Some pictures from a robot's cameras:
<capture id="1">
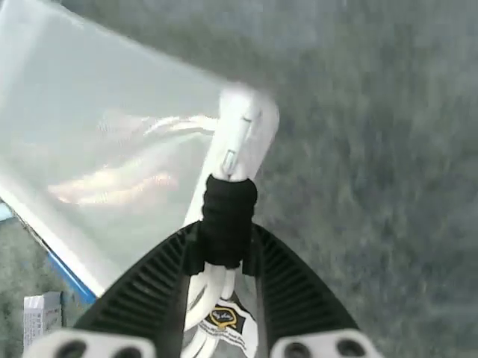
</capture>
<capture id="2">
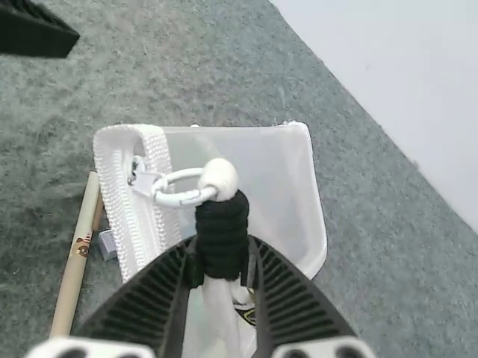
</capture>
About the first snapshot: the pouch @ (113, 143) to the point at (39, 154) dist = 2.4 inches
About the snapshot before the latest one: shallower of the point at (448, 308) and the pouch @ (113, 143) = the point at (448, 308)
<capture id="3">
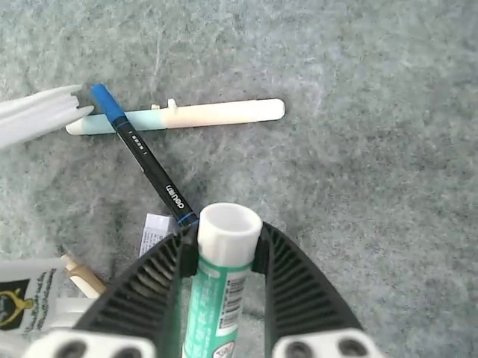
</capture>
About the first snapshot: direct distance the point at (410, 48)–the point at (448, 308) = 6.1 inches
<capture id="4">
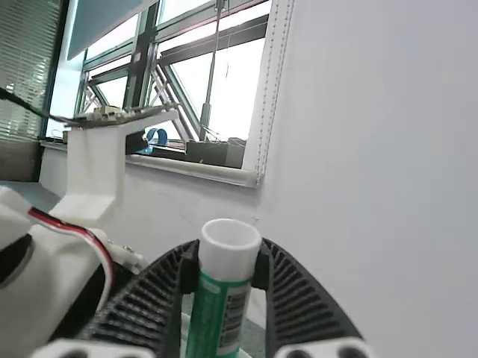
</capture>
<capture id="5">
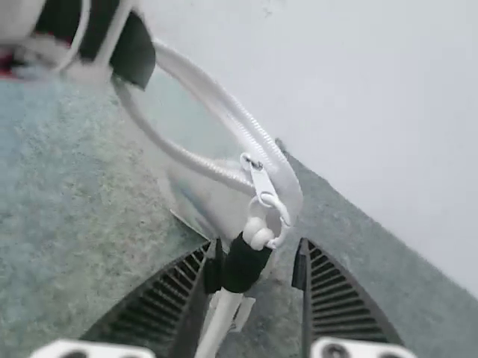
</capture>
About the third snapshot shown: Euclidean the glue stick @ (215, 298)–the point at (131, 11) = 8.3 inches
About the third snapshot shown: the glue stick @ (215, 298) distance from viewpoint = 4.8 inches
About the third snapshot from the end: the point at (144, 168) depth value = 7.9 inches
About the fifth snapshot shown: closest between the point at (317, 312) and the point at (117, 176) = the point at (317, 312)
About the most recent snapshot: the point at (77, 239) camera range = 11.2 inches
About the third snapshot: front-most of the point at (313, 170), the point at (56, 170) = the point at (313, 170)
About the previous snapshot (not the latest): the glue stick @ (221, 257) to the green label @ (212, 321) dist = 1.0 inches
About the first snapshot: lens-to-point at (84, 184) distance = 9.5 inches
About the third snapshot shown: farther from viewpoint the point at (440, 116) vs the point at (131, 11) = the point at (131, 11)
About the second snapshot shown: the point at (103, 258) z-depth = 9.2 inches
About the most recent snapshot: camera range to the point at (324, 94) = 18.8 inches
